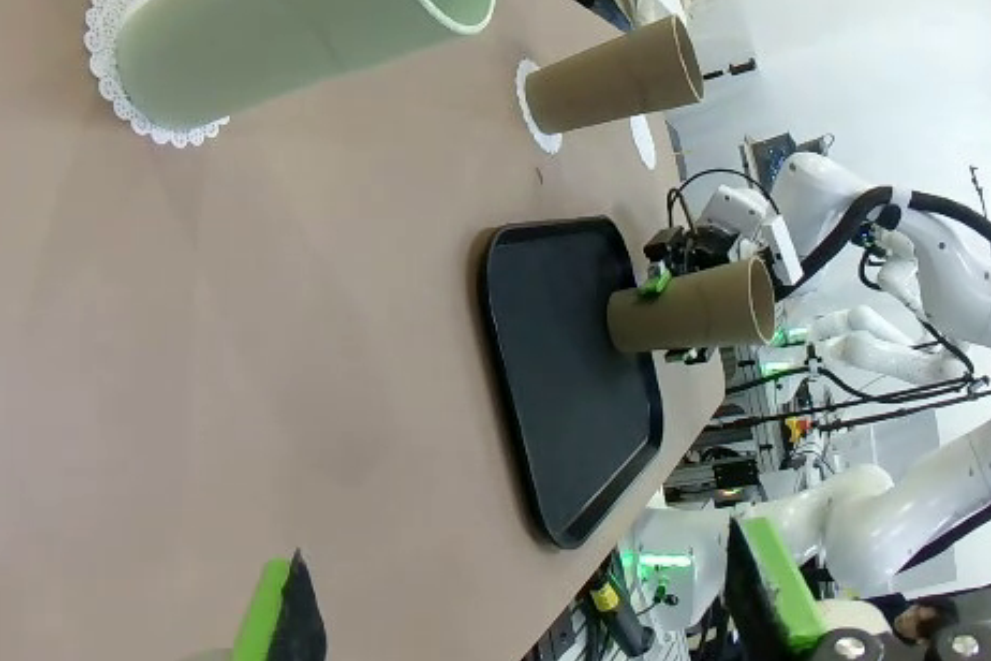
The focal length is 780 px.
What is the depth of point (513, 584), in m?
0.525
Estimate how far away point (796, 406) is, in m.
2.601
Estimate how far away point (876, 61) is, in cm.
337.4
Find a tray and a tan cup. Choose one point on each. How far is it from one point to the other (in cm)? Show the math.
Tray: at (582, 402), depth ≈ 69.4 cm
Tan cup: at (640, 71), depth ≈ 70.1 cm
Difference across the image ≈ 30.7 cm
Depth difference = 70.1 − 69.4 = 0.7 cm
Total distance = √(difference across the image² + depth difference²) = √(30.7² + 0.7²) = 30.7 cm
